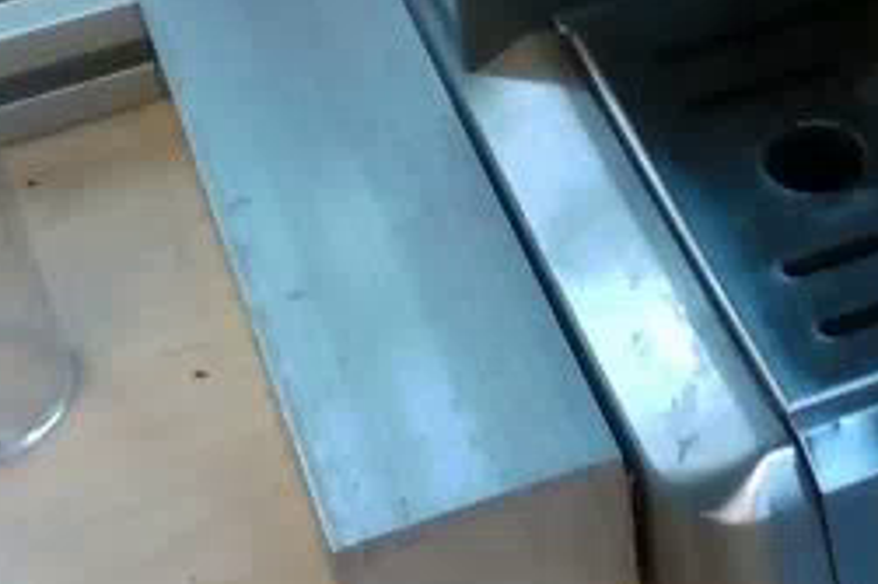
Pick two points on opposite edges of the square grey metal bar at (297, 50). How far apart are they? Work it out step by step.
Real size ≈ 5.0 cm
Edges: (172, 93), (407, 13)
Size in the image = √((407 − 172)² + (93 − 13)²) = 248 px
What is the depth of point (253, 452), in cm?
42.8
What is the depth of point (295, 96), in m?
0.422
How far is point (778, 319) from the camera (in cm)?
36.5
